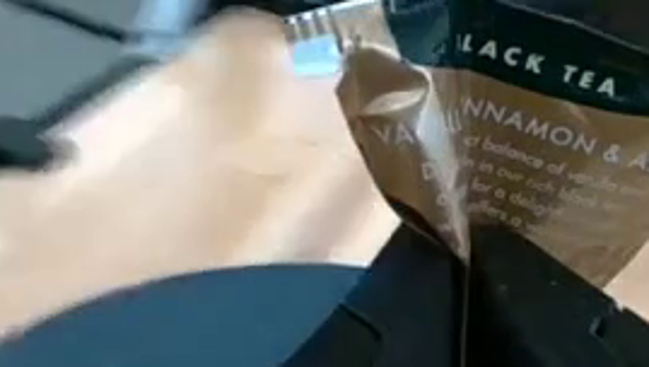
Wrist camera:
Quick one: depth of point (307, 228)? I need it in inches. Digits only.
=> 16.4
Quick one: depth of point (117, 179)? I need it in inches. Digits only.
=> 17.1
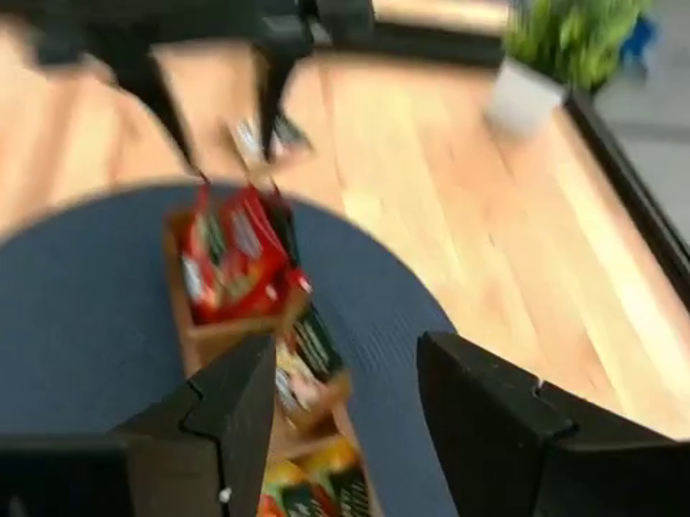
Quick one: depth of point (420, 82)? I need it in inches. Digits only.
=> 21.3
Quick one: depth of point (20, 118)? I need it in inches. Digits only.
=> 14.7
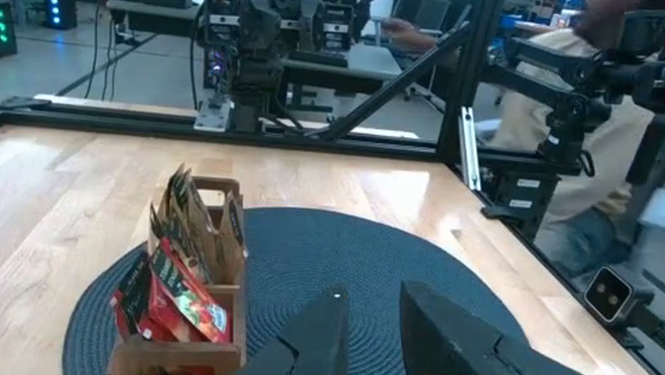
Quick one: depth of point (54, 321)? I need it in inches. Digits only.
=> 13.1
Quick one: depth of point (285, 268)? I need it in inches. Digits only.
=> 17.3
